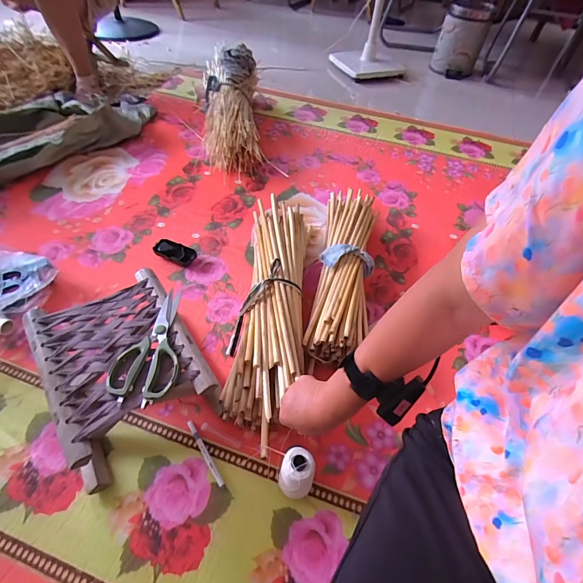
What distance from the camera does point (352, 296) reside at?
73.7cm

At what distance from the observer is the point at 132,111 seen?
4.470ft

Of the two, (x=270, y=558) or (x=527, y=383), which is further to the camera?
(x=270, y=558)

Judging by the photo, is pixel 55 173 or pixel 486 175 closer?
pixel 55 173

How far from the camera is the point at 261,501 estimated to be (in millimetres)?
583

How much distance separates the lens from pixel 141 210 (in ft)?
3.40

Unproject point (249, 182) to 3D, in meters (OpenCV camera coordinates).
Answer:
(-0.139, -0.358, 1.153)

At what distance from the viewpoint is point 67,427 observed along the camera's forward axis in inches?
18.96

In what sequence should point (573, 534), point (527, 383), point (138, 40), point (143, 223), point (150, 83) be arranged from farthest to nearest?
point (138, 40), point (150, 83), point (143, 223), point (527, 383), point (573, 534)

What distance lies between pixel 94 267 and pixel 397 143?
116.8 centimetres

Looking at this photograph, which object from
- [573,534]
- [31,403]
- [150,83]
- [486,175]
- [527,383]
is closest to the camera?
[573,534]

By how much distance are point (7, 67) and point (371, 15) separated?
2.06m

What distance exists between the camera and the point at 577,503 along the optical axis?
156 mm

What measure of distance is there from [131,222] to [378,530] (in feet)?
3.18

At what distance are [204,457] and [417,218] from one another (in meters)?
0.90

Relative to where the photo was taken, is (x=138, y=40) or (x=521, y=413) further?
(x=138, y=40)

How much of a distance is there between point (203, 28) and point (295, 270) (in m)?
2.02

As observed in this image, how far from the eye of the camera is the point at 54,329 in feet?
1.90

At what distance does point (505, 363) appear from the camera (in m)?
0.35

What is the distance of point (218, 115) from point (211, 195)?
31.4 centimetres

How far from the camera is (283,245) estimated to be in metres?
0.82

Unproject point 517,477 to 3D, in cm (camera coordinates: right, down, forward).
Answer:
(16.4, 13.5, 25.3)

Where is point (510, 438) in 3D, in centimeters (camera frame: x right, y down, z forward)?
(16.7, 11.2, 26.7)
